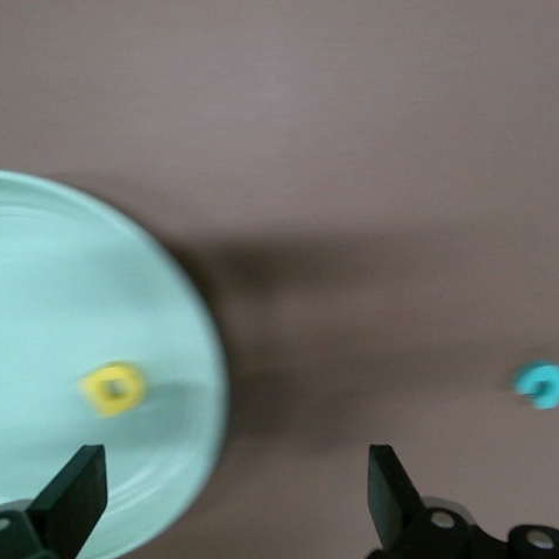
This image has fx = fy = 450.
**Is the pale mint-green plate at column 26, row 285 to the gripper's left or to its right? Format: JSON**
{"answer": "left"}

**How far ahead, along the approach direction, is the pale mint-green plate at column 26, row 285 from the gripper fingers? Answer in cm. Format: JSON**
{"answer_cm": 5.3}

**In the gripper's frame, where vertically is the pale mint-green plate at column 26, row 285 compared with the gripper's line of pointing? Answer in cm. Format: JSON Count down as positive.**
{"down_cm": -5.7}

